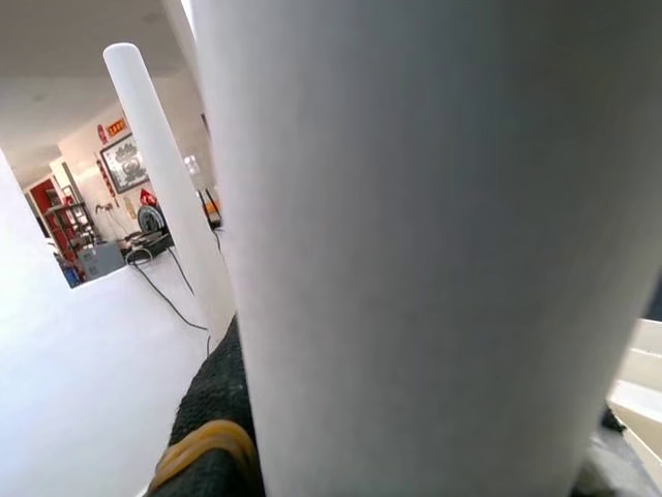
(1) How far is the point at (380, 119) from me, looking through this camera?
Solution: ~4.4 centimeters
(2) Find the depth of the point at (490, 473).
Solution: ~5.8 centimeters
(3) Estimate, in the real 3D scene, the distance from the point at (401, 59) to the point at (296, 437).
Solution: ~5.4 centimeters
